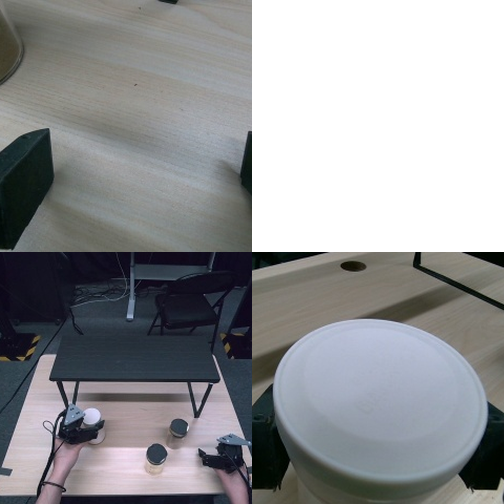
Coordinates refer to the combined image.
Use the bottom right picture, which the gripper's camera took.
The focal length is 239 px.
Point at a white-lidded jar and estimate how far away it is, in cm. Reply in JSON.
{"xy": [378, 411], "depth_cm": 6.6}
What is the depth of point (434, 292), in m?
0.391
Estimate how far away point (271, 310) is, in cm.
33.8
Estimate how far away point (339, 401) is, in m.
0.068
